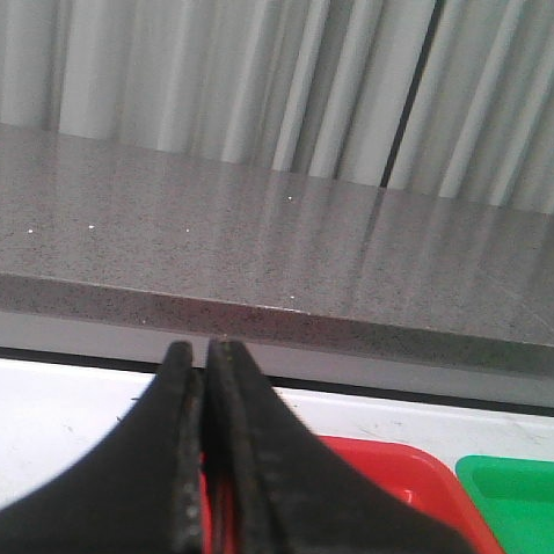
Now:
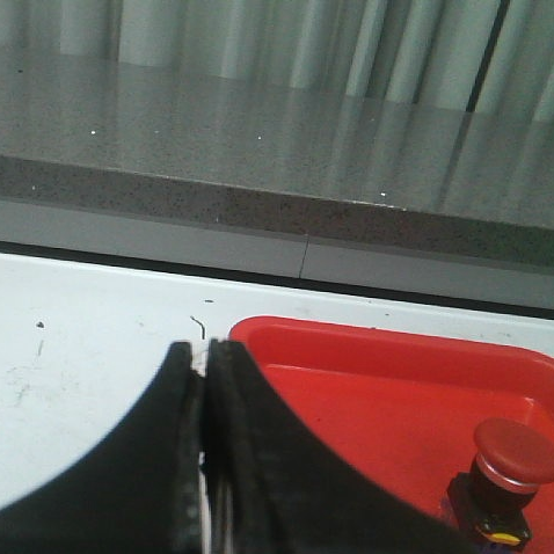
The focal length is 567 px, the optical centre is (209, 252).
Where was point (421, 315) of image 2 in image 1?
[325, 406]
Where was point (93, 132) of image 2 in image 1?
[30, 231]
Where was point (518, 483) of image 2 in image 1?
out of view
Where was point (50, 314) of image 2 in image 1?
out of view
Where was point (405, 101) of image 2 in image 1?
[326, 175]
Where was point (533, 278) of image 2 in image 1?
[421, 370]
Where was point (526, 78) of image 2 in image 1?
[432, 159]
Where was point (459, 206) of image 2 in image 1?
[357, 308]
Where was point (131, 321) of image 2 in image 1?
[60, 426]
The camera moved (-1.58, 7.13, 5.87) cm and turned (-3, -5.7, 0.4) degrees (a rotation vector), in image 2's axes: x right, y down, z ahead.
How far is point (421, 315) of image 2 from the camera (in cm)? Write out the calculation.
In image 1: (325, 406)
Lens distortion: small
Without the rotation = (325, 406) rotated by (3, 5.7, -0.4) degrees = (384, 377)
Parallax in y = 377 − 315 = 62 px
Pixels from centre = 377 − 252 = 125 px
Depth = (focal length × move down − pixels from centre × move ahead) ÷ parallax = (567 × 7.13 − 125 × 5.87) ÷ 62 = (4042.71 − 733.75) ÷ 62 = 3308.96 ÷ 62 = 53.4 cm
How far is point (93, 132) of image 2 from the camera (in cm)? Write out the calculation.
In image 1: (30, 231)
Lens distortion: small
Without the rotation = (30, 231) rotated by (3, 5.7, -0.4) degrees = (90, 203)
Parallax in y = 203 − 132 = 71 px
Pixels from centre = 203 − 252 = -49 px
Depth = (focal length × move down − pixels from centre × move ahead) ÷ parallax = (567 × 7.13 − (-49) × 5.87) ÷ 71 = (4042.71 − (-287.63)) ÷ 71 = 4330.34 ÷ 71 = 61.0 cm
